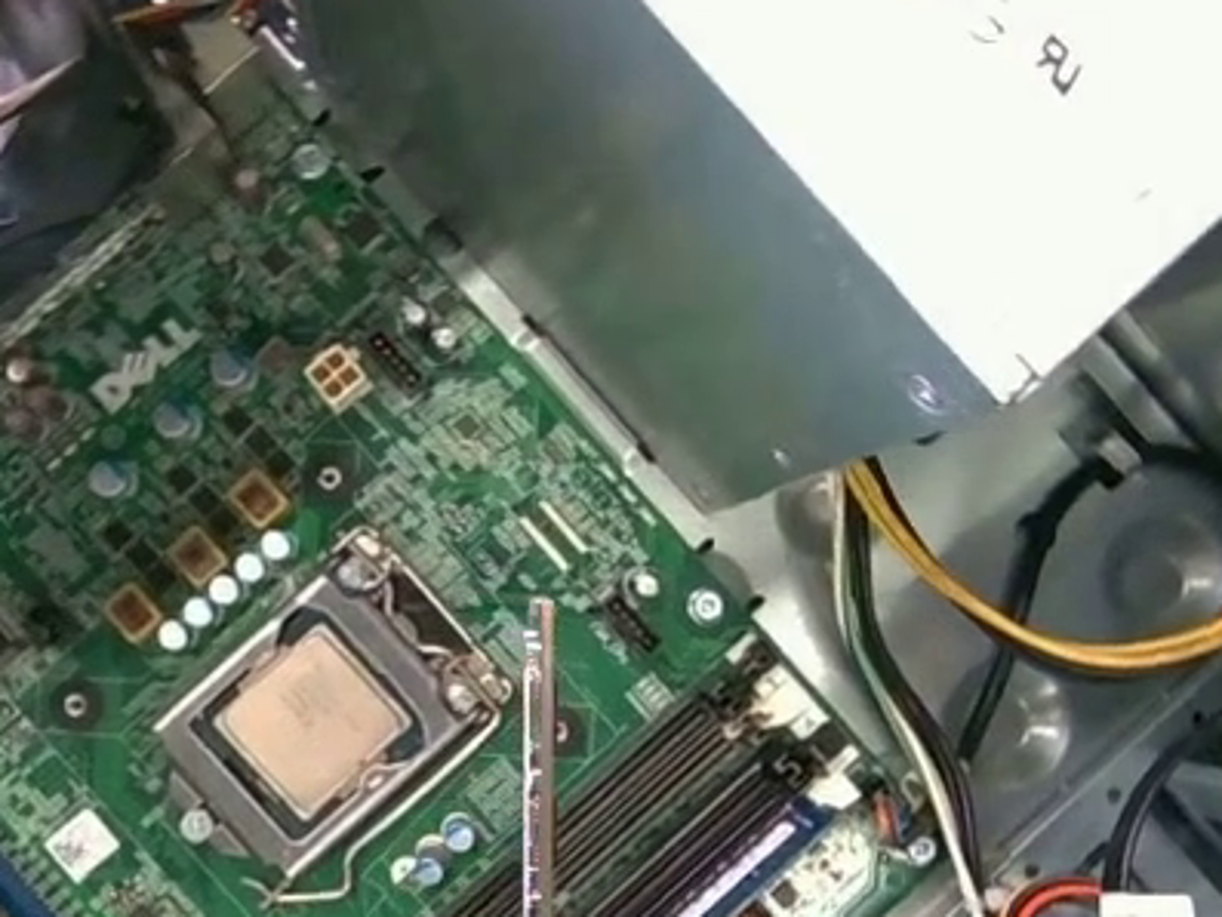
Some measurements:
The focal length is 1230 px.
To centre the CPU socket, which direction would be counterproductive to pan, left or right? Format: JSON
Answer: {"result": "right"}
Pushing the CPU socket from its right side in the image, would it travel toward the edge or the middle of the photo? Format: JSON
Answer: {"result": "the edge"}
